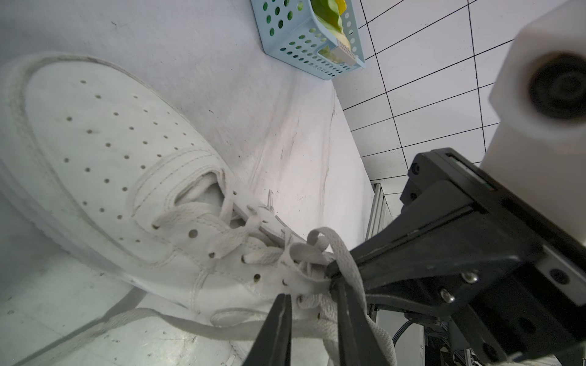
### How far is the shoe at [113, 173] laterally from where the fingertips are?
Left by 8.1 cm

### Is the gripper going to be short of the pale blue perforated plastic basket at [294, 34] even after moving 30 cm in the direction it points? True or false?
False

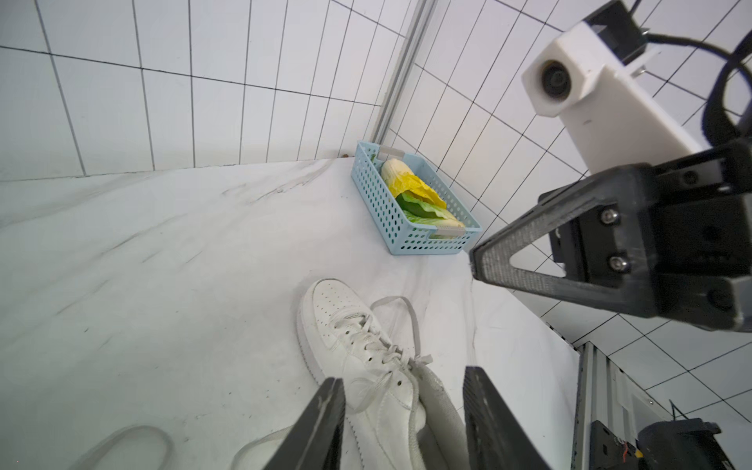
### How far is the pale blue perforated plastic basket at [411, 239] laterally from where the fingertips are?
Right by 4.1 cm

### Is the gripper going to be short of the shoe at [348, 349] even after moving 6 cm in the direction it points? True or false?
True

